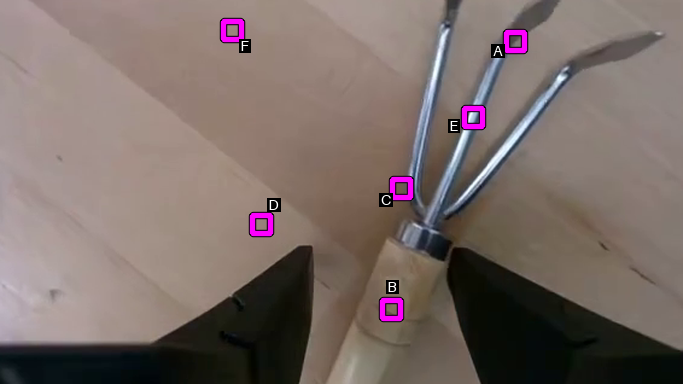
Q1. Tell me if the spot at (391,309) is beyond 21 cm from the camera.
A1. No.

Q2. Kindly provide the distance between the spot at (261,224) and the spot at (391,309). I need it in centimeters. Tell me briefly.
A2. Estimated: 4.2 cm.

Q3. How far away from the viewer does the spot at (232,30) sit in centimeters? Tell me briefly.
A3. About 10.2 cm.

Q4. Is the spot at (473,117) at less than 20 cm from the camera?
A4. Yes.

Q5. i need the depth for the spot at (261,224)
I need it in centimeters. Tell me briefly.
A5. 10.9 cm.

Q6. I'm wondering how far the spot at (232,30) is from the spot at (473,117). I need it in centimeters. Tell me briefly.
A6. It's about 6.6 cm.

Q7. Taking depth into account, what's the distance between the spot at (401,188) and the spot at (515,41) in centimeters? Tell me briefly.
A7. They're about 4.6 cm apart.

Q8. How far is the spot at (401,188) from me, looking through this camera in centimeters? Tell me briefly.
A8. I'd estimate 10.3 cm.

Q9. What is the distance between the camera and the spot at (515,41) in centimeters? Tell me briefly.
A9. 9.5 cm from the camera.

